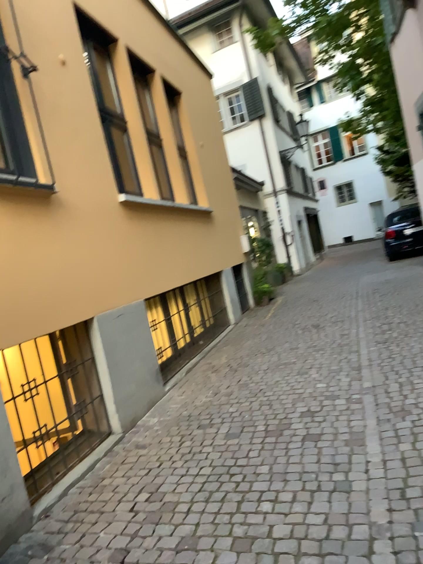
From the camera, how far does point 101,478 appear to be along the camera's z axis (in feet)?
10.5

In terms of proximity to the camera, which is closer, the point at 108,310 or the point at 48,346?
the point at 48,346

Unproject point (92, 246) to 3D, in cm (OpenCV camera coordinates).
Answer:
(-104, -26, 416)

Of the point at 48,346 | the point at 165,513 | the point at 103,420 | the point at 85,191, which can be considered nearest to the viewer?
the point at 165,513

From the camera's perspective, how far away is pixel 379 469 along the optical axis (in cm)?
263

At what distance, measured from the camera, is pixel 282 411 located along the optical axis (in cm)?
376

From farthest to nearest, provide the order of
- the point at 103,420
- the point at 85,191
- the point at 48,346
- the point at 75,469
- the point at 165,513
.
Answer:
the point at 85,191 → the point at 103,420 → the point at 48,346 → the point at 75,469 → the point at 165,513

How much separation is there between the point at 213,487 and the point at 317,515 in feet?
2.24

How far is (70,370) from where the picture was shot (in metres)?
3.81

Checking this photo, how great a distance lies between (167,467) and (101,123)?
341 centimetres

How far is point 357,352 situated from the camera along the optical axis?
4898 millimetres

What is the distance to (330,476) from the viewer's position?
2.66 metres

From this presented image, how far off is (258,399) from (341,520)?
6.34 feet

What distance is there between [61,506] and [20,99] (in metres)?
2.88

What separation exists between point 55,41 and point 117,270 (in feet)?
7.03

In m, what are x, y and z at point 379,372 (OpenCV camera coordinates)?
(1.49, 0.85, 4.17)

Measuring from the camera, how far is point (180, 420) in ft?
13.2

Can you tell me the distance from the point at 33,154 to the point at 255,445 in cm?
270

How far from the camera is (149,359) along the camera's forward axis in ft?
15.9

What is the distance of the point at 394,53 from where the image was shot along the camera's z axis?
2.08m

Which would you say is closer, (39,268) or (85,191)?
(39,268)

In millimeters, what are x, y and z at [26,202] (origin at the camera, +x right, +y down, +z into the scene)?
(-1320, -525, 3381)

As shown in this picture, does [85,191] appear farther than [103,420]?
Yes
